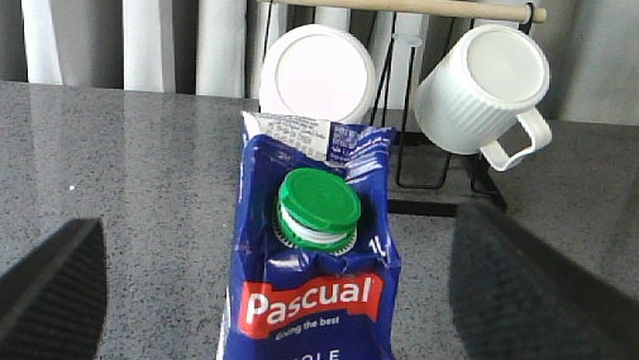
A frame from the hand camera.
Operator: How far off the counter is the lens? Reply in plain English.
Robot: The camera is 32.1 cm above the counter.
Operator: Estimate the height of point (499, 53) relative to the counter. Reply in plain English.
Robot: Measured up from the counter, point (499, 53) is at 15.5 cm.
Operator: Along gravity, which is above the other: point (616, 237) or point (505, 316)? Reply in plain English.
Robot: The one that's higher is point (505, 316).
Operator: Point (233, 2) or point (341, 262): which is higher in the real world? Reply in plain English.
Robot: Of point (233, 2) and point (341, 262), point (341, 262) is higher.
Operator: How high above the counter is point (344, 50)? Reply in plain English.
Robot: Measured up from the counter, point (344, 50) is at 15.5 cm.
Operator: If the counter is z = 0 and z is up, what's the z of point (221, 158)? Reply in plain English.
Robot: Relative to the counter, the height of point (221, 158) is 0.0 cm.
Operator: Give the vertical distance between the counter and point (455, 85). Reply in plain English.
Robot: Point (455, 85) is 13.0 cm above the counter.
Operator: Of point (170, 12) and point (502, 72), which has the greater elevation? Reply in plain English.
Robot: The one that's higher is point (502, 72).
